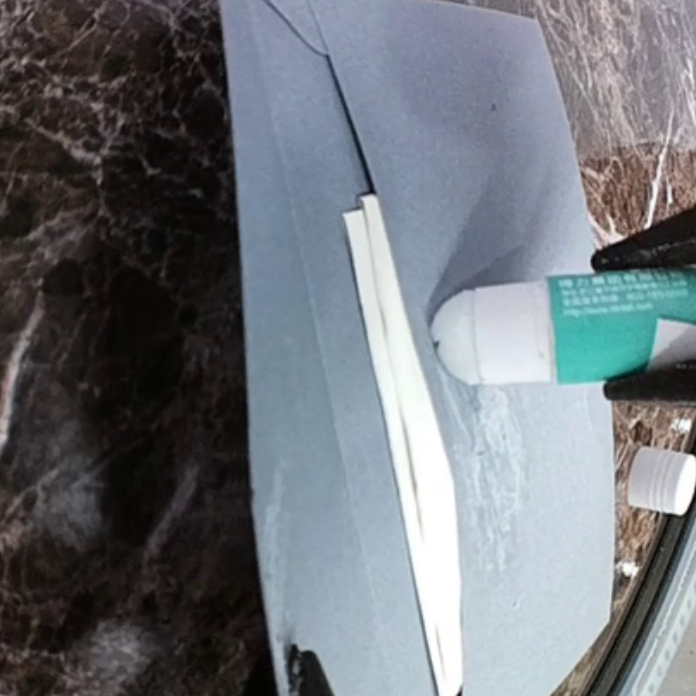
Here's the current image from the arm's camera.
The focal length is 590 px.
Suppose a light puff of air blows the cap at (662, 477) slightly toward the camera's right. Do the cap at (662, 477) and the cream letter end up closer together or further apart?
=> further apart
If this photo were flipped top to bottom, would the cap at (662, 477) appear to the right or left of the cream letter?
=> right
